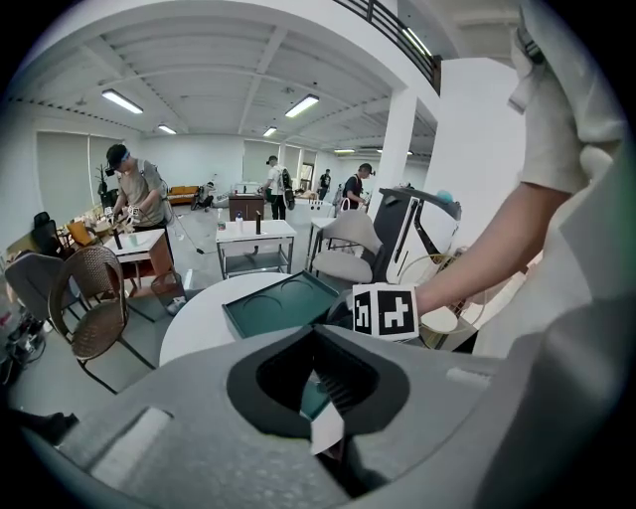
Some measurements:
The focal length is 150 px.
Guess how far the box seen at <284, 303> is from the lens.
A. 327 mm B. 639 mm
A. 327 mm
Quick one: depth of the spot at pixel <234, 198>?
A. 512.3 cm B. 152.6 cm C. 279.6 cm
C. 279.6 cm
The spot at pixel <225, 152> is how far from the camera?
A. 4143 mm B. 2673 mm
A. 4143 mm
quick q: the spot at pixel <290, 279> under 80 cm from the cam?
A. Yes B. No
A. Yes
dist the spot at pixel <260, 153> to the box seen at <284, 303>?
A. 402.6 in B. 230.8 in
B. 230.8 in
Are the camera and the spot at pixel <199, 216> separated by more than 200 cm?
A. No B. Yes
B. Yes
